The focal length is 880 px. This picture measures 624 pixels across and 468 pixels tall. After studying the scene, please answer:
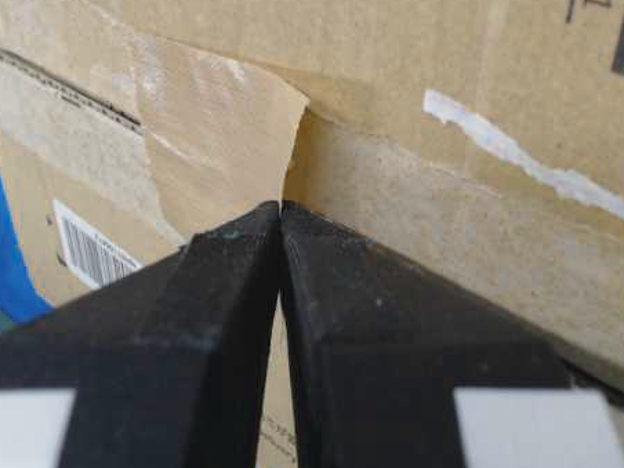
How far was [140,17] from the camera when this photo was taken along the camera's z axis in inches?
6.96

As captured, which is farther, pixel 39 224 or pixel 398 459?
pixel 39 224

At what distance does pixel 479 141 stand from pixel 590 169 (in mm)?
17

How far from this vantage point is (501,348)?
7.4cm

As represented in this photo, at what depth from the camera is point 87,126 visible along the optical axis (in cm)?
21.0

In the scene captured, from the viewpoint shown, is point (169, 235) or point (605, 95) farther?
point (169, 235)

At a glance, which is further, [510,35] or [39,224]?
[39,224]

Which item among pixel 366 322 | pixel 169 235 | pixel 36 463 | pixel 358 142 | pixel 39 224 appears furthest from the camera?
pixel 39 224

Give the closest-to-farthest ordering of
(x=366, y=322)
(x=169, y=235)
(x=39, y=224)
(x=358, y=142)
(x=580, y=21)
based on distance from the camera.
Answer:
(x=366, y=322) → (x=580, y=21) → (x=358, y=142) → (x=169, y=235) → (x=39, y=224)

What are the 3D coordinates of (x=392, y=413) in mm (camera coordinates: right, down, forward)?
(6, 14, 67)

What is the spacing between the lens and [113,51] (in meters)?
0.19

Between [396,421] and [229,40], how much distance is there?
0.11 m

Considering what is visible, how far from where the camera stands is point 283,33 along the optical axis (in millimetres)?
148

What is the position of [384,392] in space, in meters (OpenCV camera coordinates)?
(0.006, 0.012, 0.069)

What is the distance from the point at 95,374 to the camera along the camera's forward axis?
69 millimetres

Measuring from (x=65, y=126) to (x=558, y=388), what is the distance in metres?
0.17

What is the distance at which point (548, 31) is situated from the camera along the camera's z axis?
4.32 inches

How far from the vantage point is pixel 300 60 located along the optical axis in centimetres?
14.8

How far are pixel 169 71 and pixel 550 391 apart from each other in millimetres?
123

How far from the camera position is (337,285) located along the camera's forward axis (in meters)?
0.10

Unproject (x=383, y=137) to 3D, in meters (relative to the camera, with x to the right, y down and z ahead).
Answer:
(0.011, -0.015, 0.140)

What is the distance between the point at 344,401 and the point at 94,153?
0.524 ft

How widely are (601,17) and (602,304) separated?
3.9 cm
